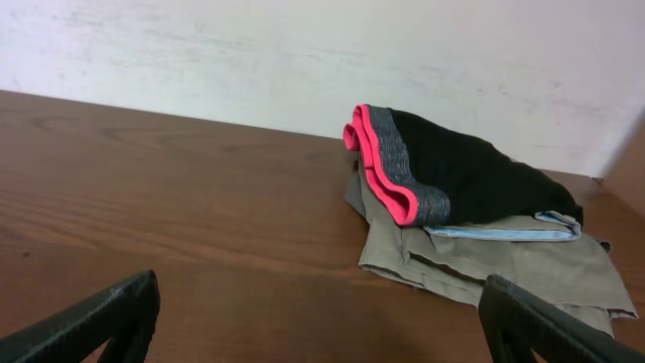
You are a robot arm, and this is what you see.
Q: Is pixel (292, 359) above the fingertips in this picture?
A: no
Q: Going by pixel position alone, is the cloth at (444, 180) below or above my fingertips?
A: above
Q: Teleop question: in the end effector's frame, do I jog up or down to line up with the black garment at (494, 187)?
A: down
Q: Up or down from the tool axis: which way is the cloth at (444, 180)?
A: down
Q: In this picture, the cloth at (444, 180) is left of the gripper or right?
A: right
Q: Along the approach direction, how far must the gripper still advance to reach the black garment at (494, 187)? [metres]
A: 0.268 m
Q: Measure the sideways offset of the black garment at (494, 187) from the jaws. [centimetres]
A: 20.0 cm right
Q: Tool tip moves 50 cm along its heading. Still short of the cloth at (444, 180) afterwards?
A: no
